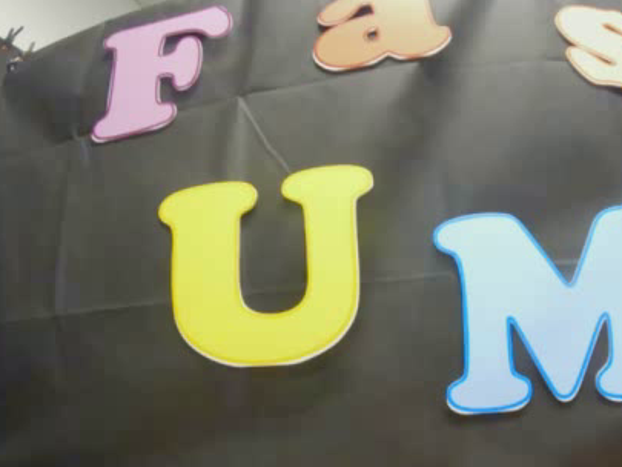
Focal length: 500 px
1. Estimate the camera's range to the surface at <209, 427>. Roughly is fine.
I'd say 70 centimetres.
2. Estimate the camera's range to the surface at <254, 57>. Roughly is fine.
I'd say 97 centimetres.
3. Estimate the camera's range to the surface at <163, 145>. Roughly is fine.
I'd say 92 centimetres.
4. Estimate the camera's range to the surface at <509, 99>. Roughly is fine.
I'd say 82 centimetres.
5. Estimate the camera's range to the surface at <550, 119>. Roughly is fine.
I'd say 80 centimetres.
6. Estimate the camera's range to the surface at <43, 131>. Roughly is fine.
I'd say 103 centimetres.
